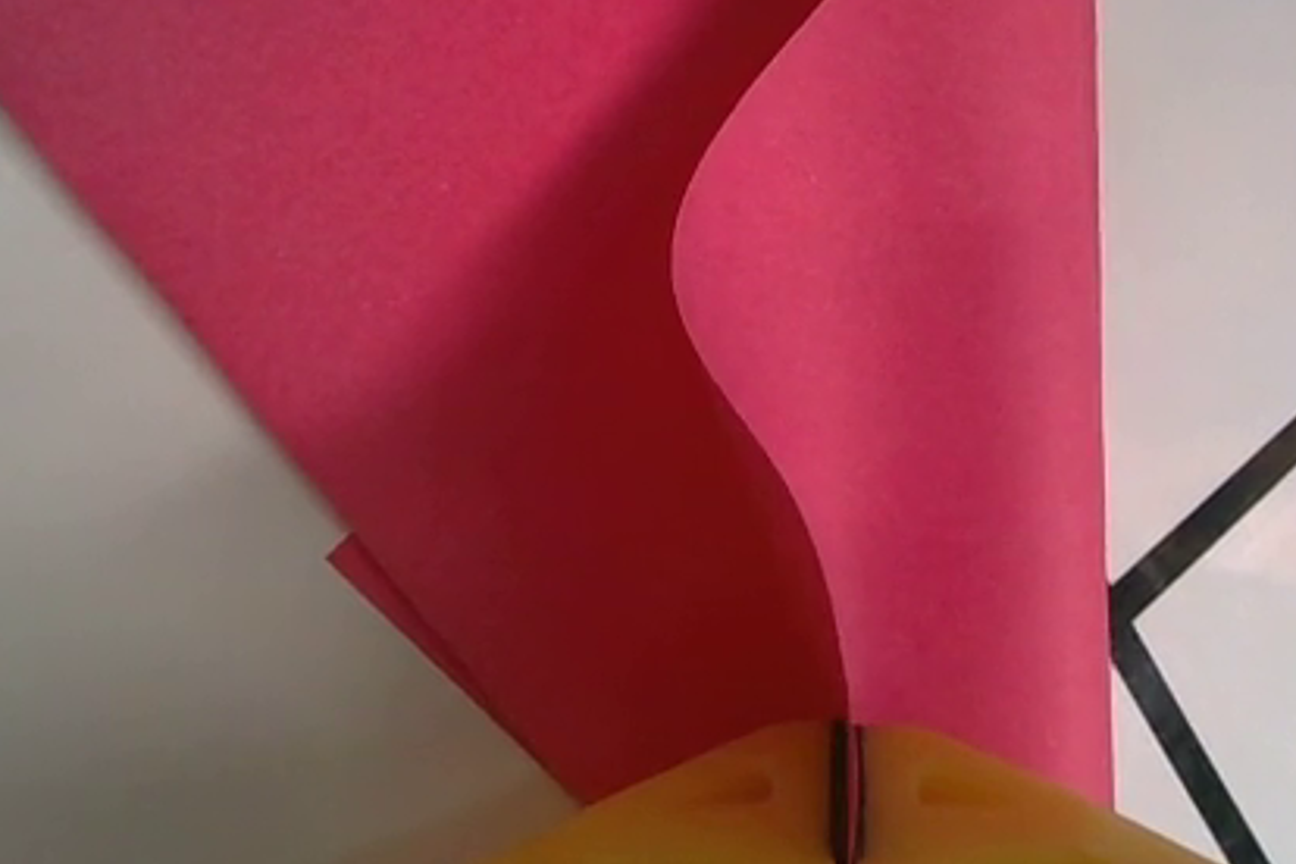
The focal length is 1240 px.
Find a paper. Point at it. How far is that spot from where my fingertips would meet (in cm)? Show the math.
Where the fingertips would meet: at (848, 790), depth: about 9.4 cm
Paper: at (580, 104), depth: about 9.9 cm
Forward = object depth - fingertip depth = 9.9 - 9.4 = 0.5 cm
Right of the fingertips: about -2.1 cm
Down from the fingertips: about -5.3 cm
Total distance = sqrt(forward^2 + right^2 + down^2) = sqrt(0.5^2 + (-2.1)^2 + (-5.3)^2) = 5.7 cm
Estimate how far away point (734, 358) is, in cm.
10.1
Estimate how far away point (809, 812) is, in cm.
7.7
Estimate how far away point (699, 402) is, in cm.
9.9
